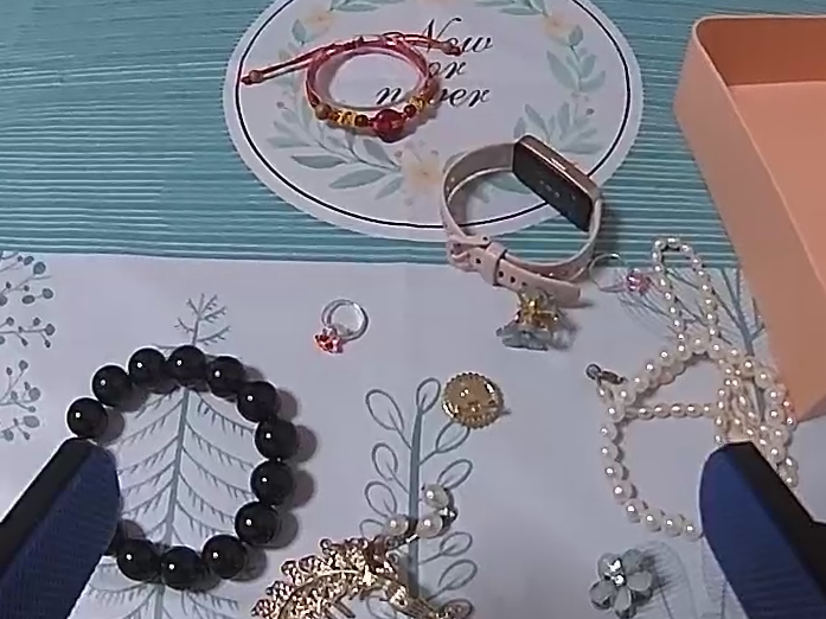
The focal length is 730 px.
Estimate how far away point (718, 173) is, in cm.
29.8
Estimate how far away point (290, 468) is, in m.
0.24
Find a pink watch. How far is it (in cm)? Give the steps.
Position in the image: (532, 161)
Edges: (443, 191), (597, 234)
Size in the image = sqrt((597 - 443)^2 + (234 - 191)^2) = 160 px
Actual size ≈ 6.8 cm
Distance = focal length * actual size / size in the image = 730 * 6.8 / 160 = 31.0 cm
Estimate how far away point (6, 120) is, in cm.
34.8
